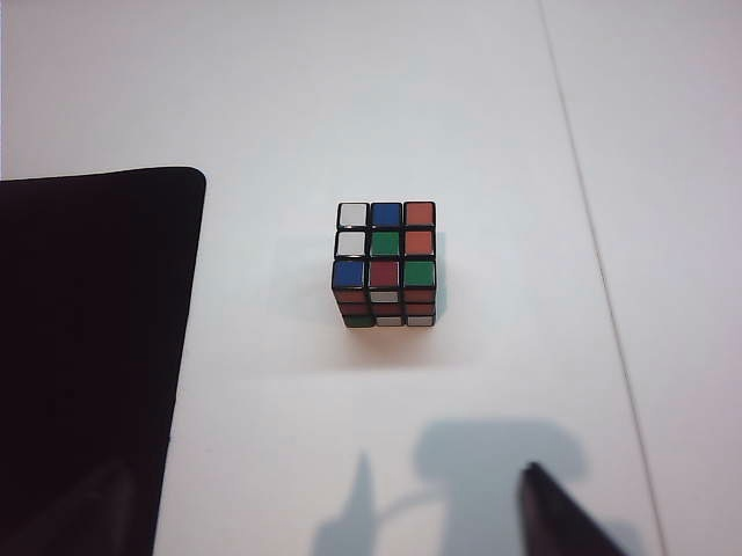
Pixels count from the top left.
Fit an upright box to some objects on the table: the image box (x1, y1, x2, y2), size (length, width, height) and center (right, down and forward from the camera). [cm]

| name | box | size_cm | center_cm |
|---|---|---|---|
| rubik's cube | [332, 202, 436, 328] | [5.6, 5.6, 6.1] | [1.0, -0.4, 31.9] |

